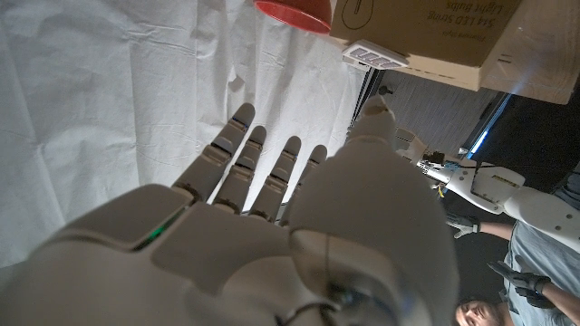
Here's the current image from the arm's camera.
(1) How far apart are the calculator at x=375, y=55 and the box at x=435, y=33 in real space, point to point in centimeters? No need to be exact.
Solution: About 5cm.
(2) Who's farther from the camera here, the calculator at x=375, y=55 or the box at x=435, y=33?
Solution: The calculator.
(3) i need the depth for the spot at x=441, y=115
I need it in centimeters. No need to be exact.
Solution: About 178cm.
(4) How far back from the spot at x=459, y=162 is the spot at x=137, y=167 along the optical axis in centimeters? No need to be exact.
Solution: About 29cm.
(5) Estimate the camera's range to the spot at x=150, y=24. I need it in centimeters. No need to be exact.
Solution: About 56cm.
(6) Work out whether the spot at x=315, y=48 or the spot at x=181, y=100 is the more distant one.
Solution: The spot at x=315, y=48.
